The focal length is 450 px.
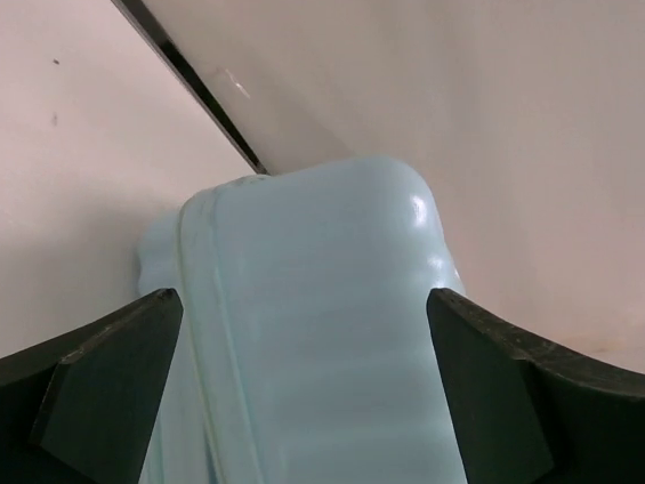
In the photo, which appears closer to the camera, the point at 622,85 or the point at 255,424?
the point at 255,424

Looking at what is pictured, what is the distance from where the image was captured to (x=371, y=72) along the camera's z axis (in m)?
0.478

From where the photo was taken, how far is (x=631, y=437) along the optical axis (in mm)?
53

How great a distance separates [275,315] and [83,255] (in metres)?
0.190

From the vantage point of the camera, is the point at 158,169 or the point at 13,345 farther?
the point at 158,169

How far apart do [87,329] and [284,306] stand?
4.27 inches

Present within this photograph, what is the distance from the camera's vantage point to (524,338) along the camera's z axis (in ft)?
0.319

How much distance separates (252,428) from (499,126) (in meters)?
0.454

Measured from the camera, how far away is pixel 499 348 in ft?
0.299

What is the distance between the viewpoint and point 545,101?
49.3 cm

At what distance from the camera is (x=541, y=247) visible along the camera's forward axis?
0.685 m

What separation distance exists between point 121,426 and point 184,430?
0.647ft

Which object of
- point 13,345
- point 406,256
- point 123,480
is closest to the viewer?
point 123,480

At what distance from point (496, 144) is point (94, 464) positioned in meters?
0.544

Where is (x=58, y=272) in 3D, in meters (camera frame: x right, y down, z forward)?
(-0.178, 0.020, 0.298)

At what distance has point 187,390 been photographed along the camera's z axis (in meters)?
0.286

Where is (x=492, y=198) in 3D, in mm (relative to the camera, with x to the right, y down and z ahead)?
(232, -60, 610)

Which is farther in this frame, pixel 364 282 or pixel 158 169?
pixel 158 169

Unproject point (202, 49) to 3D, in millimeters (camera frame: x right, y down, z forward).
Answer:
(-126, -202, 467)

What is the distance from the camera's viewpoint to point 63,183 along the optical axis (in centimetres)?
31.7

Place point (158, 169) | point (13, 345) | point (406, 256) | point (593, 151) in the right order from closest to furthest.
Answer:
point (406, 256)
point (13, 345)
point (158, 169)
point (593, 151)

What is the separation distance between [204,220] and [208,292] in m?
0.034

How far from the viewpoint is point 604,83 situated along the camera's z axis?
0.473 m
